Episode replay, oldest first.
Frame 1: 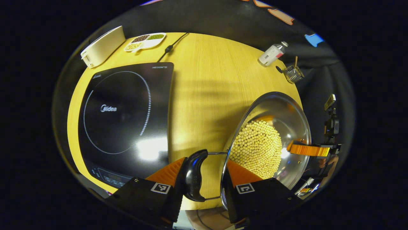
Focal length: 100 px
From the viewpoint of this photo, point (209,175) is 7 in away.
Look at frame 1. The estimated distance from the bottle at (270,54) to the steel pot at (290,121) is 10 in.
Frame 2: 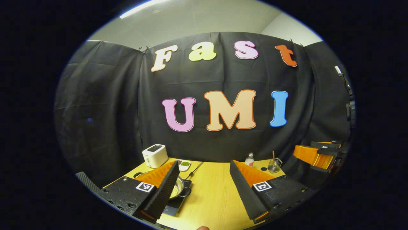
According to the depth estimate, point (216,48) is 23 in from the camera.
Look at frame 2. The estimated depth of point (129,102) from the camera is 31 in.
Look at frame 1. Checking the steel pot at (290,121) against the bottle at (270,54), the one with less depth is the steel pot.
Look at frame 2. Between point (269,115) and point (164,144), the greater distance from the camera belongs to point (164,144).
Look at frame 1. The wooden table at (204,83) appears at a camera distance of 8 in.
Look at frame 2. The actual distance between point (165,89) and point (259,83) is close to 27 in.
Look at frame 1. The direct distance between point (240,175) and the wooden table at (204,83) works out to 8 in.
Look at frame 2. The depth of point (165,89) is 28 in.
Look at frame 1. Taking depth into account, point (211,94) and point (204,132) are 3 in apart.
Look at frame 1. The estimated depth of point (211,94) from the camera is 8 in.
